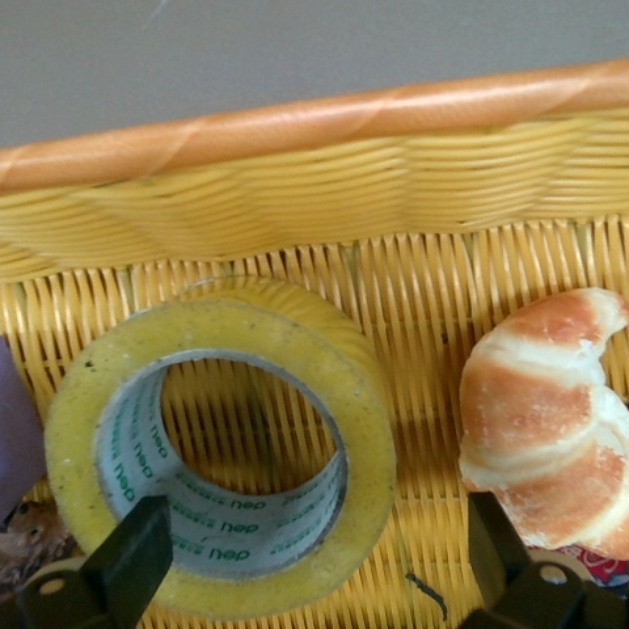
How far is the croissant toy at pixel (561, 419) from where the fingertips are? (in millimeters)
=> 81
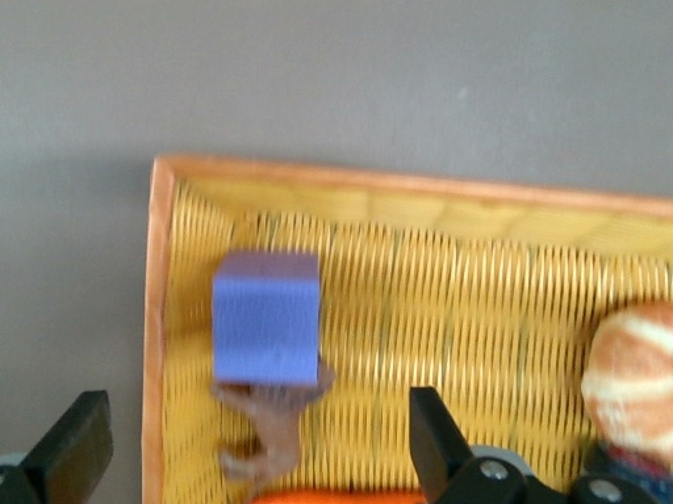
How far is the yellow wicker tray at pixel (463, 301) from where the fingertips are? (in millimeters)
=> 213
